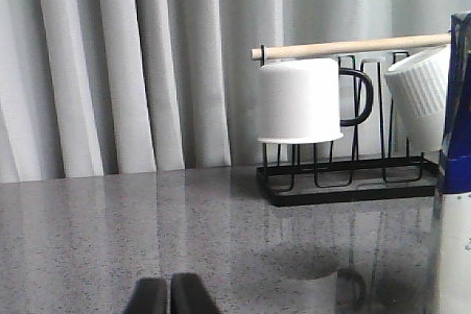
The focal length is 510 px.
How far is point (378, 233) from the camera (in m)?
0.500
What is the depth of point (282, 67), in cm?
54.4
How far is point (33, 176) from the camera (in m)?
0.786
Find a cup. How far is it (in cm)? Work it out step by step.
Pixel: (417, 79)
Opposite edges: (410, 144), (418, 53)
Size in pixels = √((418 - 410)² + (144 - 53)²) = 91 px
Physical size ≈ 10.1 cm
Distance from the camera = focal length · physical size / size in pixels = 510 · 10.1 / 91 = 56.6 cm
